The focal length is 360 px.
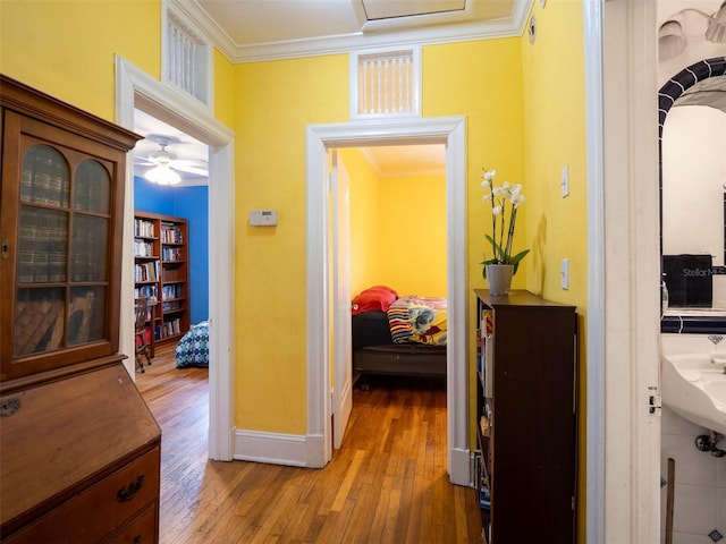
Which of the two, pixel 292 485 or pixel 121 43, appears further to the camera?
pixel 292 485

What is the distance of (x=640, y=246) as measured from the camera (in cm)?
101

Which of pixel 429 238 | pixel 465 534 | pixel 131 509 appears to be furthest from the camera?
pixel 429 238

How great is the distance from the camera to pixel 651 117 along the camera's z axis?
1000mm

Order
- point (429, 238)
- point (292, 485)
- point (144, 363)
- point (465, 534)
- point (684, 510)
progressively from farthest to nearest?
point (429, 238) > point (144, 363) > point (292, 485) > point (465, 534) > point (684, 510)

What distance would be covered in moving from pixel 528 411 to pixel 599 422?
24 centimetres

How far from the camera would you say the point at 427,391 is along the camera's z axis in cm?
362

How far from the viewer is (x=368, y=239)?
478 cm

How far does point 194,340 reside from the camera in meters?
4.30

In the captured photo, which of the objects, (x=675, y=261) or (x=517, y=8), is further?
(x=517, y=8)

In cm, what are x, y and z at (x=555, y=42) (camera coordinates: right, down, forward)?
(78, -93, 144)

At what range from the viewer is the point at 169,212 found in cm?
583

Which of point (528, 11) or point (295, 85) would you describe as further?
point (295, 85)

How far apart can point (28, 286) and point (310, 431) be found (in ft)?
5.63

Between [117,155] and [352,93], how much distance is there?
4.72 feet

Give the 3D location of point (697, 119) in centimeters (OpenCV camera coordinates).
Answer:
(138, -63, 147)

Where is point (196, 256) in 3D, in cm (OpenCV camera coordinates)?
(-272, -25, 582)

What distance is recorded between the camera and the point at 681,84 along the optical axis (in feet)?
4.59

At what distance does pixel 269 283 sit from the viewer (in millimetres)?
2334

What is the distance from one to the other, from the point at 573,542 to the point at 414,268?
4.52m

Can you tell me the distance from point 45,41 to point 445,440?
2966 mm

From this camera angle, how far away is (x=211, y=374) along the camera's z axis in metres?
2.33

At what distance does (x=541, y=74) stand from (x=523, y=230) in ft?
2.61
